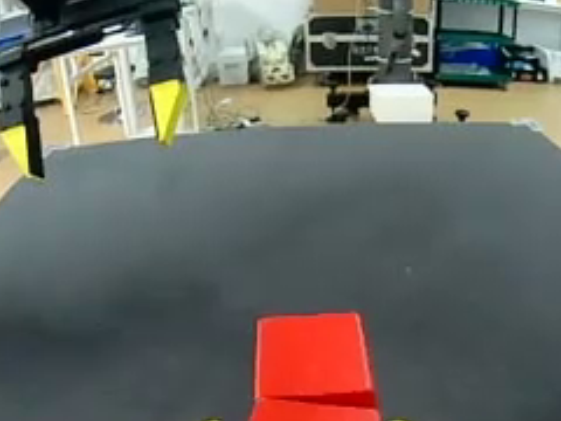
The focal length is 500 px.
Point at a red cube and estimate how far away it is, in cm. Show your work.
Position in the image: (312, 359)
Edge pixels: (255, 361), (368, 361)
Span in the image = 368 − 255 = 113 px
Actual span ≈ 2.9 cm
Depth = focal length × actual span ÷ span in the image = 500 × 2.9 ÷ 113 = 12.8 cm
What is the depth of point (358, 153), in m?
0.544
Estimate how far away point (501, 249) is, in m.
0.379
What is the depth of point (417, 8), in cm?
339.9
